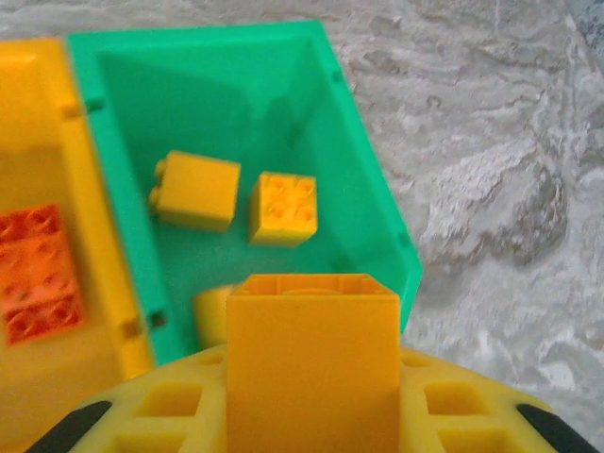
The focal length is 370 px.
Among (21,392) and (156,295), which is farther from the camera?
(21,392)

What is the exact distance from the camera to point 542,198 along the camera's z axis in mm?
318

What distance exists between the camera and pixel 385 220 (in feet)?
0.574

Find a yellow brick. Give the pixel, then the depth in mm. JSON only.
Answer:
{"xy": [311, 354], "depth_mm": 58}

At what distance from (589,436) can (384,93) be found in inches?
11.81

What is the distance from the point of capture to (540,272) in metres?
0.297

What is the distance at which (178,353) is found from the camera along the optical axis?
0.435ft

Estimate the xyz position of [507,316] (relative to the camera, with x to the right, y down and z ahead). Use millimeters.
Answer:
(151, 67, 276)

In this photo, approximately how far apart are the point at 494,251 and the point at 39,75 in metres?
0.303

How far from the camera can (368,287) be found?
0.074 meters

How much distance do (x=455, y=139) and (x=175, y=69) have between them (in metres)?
0.226

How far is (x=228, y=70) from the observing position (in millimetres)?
193

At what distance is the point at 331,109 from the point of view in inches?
7.53

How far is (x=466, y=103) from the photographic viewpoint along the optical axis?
1.052 feet

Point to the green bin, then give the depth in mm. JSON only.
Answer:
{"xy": [370, 193], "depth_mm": 180}

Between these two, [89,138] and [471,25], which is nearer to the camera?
[89,138]

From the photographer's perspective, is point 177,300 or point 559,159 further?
point 559,159

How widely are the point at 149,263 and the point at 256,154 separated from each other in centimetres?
12.9

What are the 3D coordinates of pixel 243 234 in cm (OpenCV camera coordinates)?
(-3.9, 0.5, 23.0)
